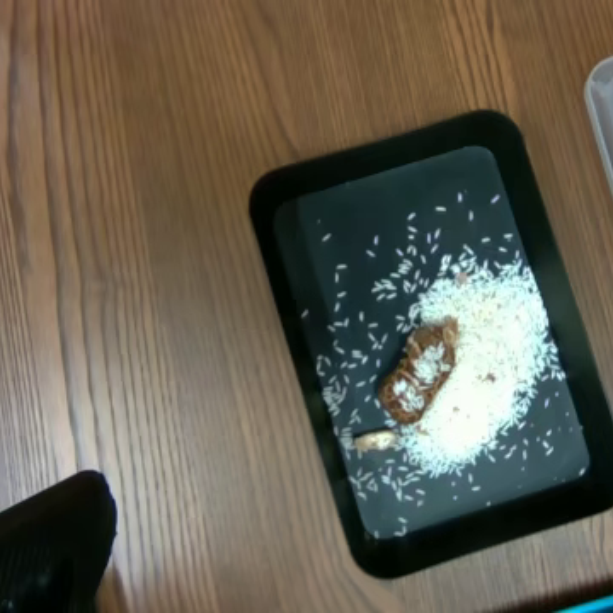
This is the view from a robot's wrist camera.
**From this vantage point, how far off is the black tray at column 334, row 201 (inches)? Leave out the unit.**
15.6

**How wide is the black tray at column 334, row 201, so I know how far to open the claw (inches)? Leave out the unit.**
7.8

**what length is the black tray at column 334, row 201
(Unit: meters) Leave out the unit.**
0.287

